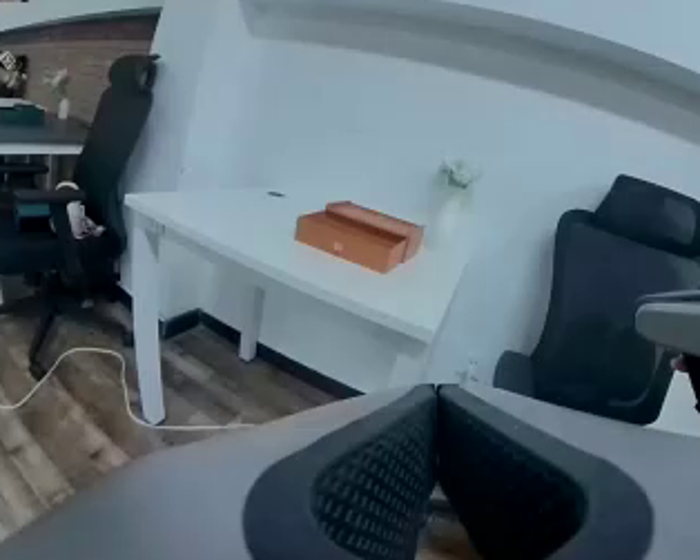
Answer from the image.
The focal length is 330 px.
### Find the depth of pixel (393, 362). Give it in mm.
Approximately 1406 mm.

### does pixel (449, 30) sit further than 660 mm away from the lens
yes

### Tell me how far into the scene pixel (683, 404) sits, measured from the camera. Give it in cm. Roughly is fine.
It's about 92 cm away.

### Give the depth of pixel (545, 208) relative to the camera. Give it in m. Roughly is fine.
Roughly 0.98 m.

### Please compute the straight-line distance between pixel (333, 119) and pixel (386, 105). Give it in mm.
That's roughly 226 mm.

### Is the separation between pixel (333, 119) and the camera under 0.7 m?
no

